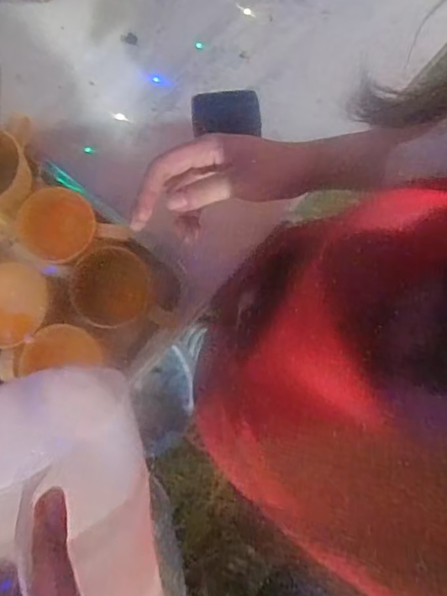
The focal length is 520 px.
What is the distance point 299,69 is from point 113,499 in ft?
1.717

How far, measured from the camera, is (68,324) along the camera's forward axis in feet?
1.697

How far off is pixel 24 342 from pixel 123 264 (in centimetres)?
11.8

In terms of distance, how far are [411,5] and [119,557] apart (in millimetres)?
658

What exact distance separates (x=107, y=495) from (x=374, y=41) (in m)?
0.590

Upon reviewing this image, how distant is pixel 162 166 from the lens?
0.365 metres

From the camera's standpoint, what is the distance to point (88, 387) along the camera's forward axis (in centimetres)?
38.3

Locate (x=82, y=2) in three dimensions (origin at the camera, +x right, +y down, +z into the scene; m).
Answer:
(-0.176, -0.372, 0.570)

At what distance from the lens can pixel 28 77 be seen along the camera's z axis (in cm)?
57.9

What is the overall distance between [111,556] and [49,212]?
32.8 cm

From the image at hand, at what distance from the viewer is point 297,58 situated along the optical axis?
0.621 m

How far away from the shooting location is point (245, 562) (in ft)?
4.410

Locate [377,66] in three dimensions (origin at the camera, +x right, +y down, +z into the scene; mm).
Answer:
(195, -294, 621)

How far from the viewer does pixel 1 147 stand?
49.9cm

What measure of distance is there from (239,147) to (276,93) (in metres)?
0.291

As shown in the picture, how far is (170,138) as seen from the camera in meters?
0.607

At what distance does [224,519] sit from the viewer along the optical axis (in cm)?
136.1

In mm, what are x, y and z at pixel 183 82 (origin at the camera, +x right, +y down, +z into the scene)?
(-48, -271, 603)
